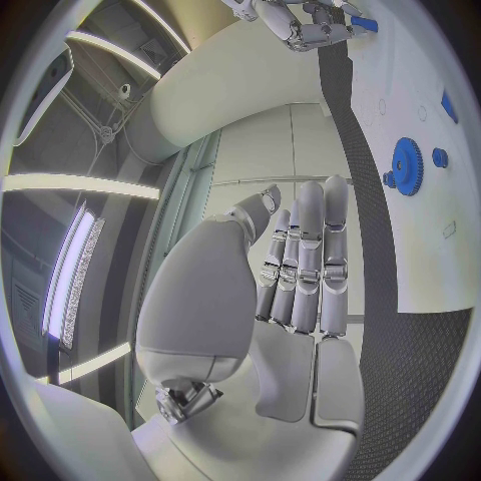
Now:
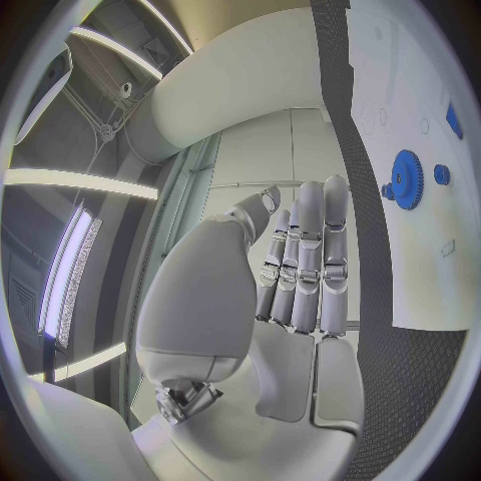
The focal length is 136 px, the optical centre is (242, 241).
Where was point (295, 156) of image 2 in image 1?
[295, 151]
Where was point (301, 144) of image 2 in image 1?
[301, 139]
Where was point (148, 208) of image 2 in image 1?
[150, 208]
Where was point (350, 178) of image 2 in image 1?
[351, 169]
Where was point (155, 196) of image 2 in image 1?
[157, 196]
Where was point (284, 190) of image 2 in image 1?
[284, 187]
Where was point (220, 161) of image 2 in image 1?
[221, 159]
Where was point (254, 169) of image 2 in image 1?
[254, 166]
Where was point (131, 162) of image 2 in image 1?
[132, 163]
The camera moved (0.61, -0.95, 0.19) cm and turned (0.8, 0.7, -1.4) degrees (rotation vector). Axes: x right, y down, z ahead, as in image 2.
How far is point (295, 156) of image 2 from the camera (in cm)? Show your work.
In image 1: (295, 151)
Lens distortion: too large to triangulate
Depth ≈ 109.7 cm
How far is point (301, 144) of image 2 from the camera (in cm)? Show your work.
In image 1: (301, 139)
Lens distortion: too large to triangulate
Depth ≈ 109.3 cm
